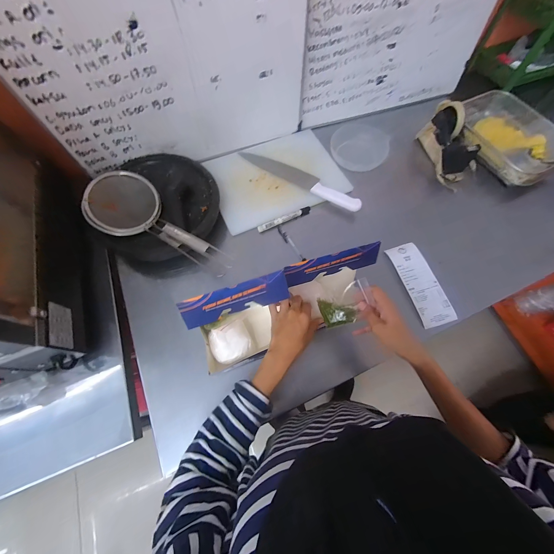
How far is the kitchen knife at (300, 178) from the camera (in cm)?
64.1
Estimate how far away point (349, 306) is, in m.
0.411
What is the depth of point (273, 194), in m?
0.667
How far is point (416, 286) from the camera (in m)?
0.544
